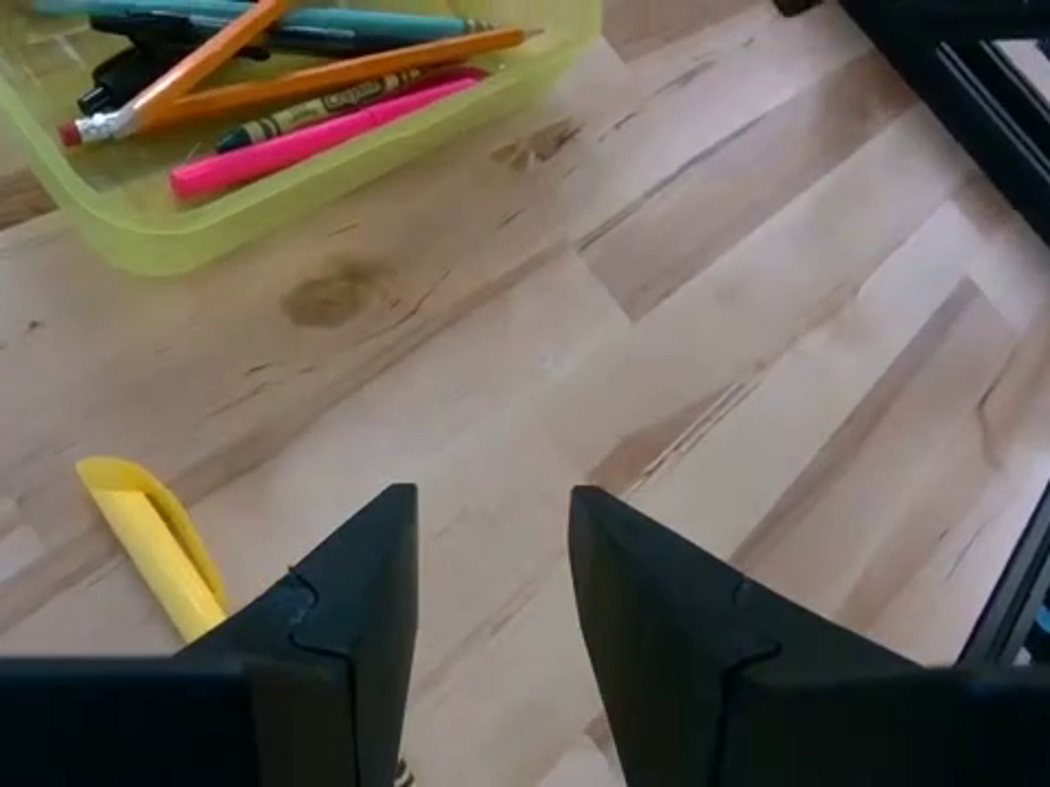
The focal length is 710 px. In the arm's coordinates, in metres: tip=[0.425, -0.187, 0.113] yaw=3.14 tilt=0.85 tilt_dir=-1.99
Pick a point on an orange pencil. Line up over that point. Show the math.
Orange pencil: pixel (337, 75)
Going straight down, the gripper lands at: (314, 606)
Gap right in the image: about -0.009 m (measured in the arm's xy plane; from this camera angle, the point appears right of the landing spot)
Gap up in the image: about 0.179 m
Image right, in the arm's axes = (cos(yaw), sin(yaw)) = (cos(3.14), sin(3.14)) = (-1.000, 0.002)
Image up, in the arm's axes = (-sin(yaw), cos(yaw)) = (-0.002, -1.000)
Move = gap right * image right + gap up * image up = -0.009 * (-1.000, 0.002) + 0.179 * (-0.002, -1.000) = (0.009, -0.179) m
Target = tip + move = (0.425, -0.187) + (0.009, -0.179) = (0.434, -0.366) m
Length of the move = sqrt(0.009^2 + (-0.179)^2) = 0.179 m
Already lined up (within 0.02 m)? 0.179 >= 0.02, so no
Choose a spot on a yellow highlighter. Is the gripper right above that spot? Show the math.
Yellow highlighter: pixel (143, 512)
Going straight down, the gripper lands at: (314, 606)
Gap right in the image: about -0.049 m
Gap up in the image: about 0.020 m
Image right, in the arm's axes = (cos(yaw), sin(yaw)) = (cos(3.14), sin(3.14)) = (-1.000, 0.002)
Image up, in the arm's axes = (-sin(yaw), cos(yaw)) = (-0.002, -1.000)
Move = gap right * image right + gap up * image up = -0.049 * (-1.000, 0.002) + 0.020 * (-0.002, -1.000) = (0.049, -0.020) m
Target = tip + move = (0.425, -0.187) + (0.049, -0.020) = (0.474, -0.207) m
Length of the move = sqrt(0.049^2 + (-0.020)^2) = 0.053 m
Lined up (within 0.02 m)? 0.053 >= 0.02, so no
